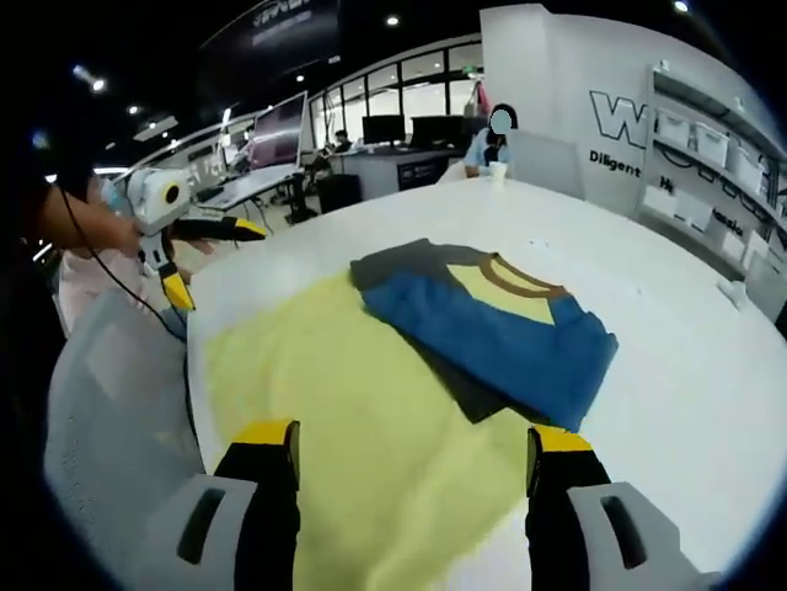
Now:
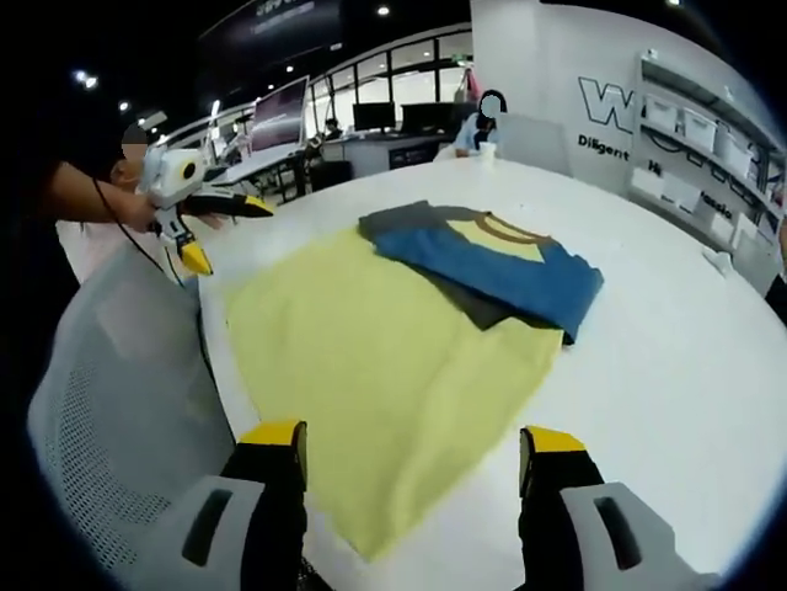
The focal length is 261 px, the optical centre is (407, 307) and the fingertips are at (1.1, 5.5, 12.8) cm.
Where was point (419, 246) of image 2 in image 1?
[414, 306]
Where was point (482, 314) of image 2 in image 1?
[475, 403]
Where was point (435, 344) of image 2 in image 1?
[419, 439]
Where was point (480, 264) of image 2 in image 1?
[480, 330]
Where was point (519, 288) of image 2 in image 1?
[521, 367]
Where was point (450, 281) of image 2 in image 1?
[443, 358]
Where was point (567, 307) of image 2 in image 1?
[571, 396]
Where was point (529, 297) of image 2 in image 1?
[530, 381]
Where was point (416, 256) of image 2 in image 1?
[408, 321]
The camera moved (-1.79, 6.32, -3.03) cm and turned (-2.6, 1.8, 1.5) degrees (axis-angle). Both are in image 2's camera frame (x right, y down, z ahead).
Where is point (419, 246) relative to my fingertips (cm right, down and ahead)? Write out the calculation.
Same point in image 1: (414, 306)
Lens distortion: small
Without the rotation = (414, 306) rotated by (2.6, -1.8, -1.5) degrees = (406, 294)
Parallax in y = 294 - 246 = 48 px
Pixels from centre = 294 - 307 = -13 px
Depth = (focal length · move down - pixels from centre · move ahead) / parallax = (261 · 6.32 - (-13) · (-3.03)) / 48 = (1649.52 - 39.39) / 48 = 1610.13 / 48 = 33.5 cm
Right of the camera ≈ 1.6 cm
Down from the camera ≈ -8.0 cm
Offset = (right, down, depth) - fingertips = (1.6, -8.0, 33.5) - (1.1, 5.5, 12.8) = (0.5, -13.5, 20.7) cm
Between the fingers? no
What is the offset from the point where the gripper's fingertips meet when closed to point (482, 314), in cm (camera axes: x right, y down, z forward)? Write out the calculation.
Same point in image 1: (475, 403)
Lens distortion: too large to triangulate
Depth ≈ 23.9 cm
Right of the camera ≈ 7.1 cm
Down from the camera ≈ 0.6 cm
Offset = (right, down, depth) - fingertips = (7.1, 0.6, 23.9) - (1.1, 5.5, 12.8) = (6.0, -4.9, 11.1) cm
Between the fingers? no
